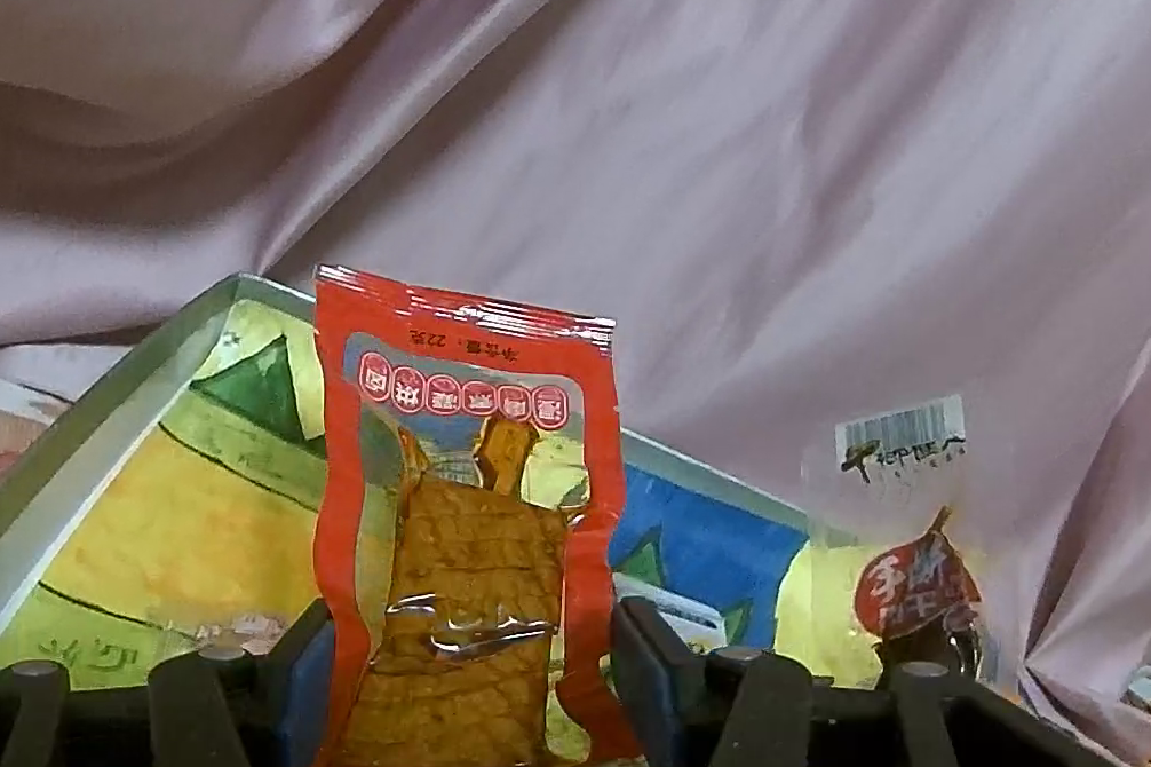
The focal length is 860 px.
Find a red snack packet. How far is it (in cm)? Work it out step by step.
Pixel: (474, 452)
Endpoints: (317, 530), (609, 536)
Size in the image = √((609 - 317)² + (536 - 530)²) = 292 px
Physical size ≈ 5.9 cm
Distance = focal length × physical size / size in the image = 860 × 5.9 / 292 = 17.4 cm
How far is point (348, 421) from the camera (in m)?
0.18
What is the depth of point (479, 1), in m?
0.30
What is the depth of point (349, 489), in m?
0.17
